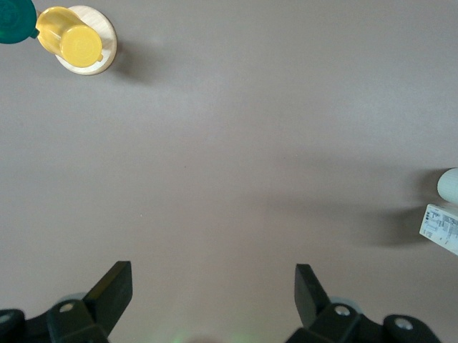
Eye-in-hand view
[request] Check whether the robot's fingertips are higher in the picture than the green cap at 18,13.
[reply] No
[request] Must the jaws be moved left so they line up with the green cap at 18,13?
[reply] Yes
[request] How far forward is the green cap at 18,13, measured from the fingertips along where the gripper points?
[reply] About 18.7 centimeters
